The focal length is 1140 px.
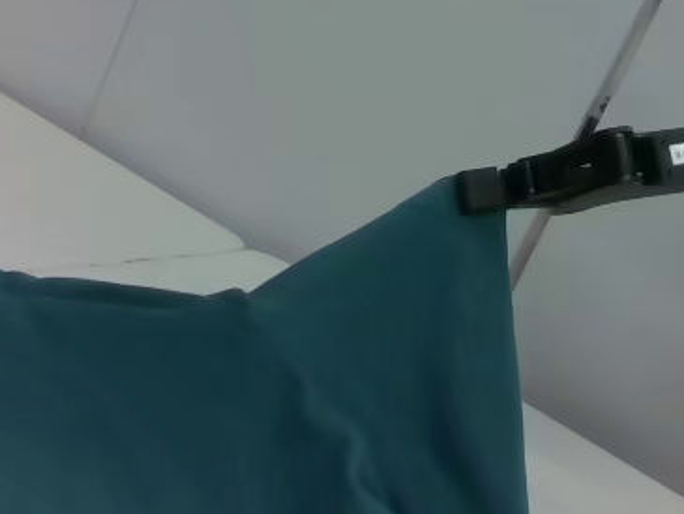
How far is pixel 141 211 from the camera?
83.7 cm

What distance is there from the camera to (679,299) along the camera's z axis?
0.79 m

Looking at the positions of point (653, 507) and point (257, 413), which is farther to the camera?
point (653, 507)

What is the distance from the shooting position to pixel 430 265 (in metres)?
0.52

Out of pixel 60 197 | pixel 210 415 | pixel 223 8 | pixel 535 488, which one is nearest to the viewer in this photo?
pixel 210 415

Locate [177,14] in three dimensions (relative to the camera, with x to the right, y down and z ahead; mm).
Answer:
(-134, -197, 913)

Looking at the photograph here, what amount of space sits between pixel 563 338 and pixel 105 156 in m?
0.40

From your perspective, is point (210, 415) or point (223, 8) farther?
point (223, 8)

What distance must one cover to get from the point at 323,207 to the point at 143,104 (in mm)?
181

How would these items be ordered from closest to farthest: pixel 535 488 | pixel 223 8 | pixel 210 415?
pixel 210 415 < pixel 535 488 < pixel 223 8

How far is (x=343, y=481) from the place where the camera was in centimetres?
48.2

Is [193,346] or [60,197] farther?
[60,197]

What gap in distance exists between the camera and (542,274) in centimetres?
82.3

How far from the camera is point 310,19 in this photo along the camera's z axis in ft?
2.85

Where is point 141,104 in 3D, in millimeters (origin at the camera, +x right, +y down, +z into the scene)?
(-166, -126, 934)

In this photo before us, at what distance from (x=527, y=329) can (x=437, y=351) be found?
331 millimetres

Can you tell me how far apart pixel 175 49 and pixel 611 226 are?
0.37 metres

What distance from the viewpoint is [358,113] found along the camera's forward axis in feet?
2.83

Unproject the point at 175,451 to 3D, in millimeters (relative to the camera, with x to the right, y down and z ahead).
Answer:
(-69, 80, 479)

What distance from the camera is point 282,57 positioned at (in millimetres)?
882

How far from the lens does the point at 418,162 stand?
84.8 cm

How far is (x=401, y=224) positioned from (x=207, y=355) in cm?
10.9

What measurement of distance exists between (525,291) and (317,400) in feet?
1.14
